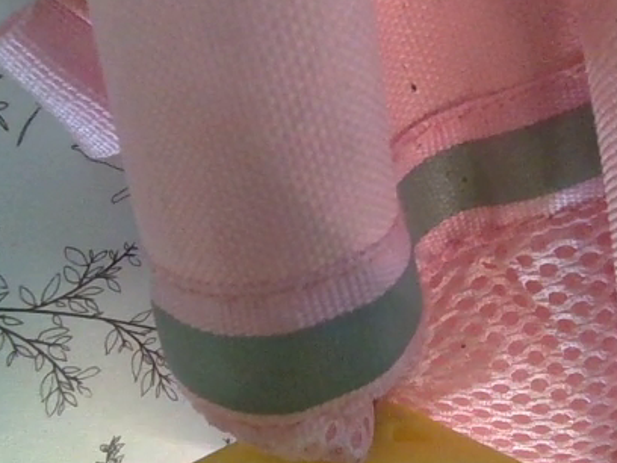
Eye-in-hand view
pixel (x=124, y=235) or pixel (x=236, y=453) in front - Pixel (x=236, y=453)
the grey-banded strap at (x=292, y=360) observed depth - 6.6 centimetres
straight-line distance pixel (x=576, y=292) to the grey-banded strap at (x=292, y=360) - 5.1 centimetres
